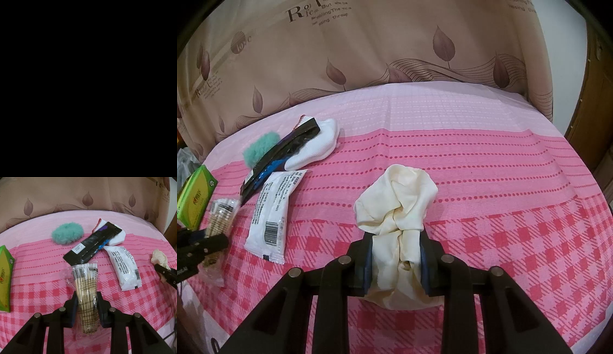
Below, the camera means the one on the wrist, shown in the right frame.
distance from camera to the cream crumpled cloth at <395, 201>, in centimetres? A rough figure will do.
11 cm.
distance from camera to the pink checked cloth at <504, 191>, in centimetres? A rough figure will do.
14 cm.
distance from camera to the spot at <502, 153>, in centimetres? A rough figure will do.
17 cm.
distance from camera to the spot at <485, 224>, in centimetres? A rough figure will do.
12 cm.
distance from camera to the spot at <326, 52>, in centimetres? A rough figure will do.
27 cm.
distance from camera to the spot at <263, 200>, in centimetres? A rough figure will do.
14 cm.
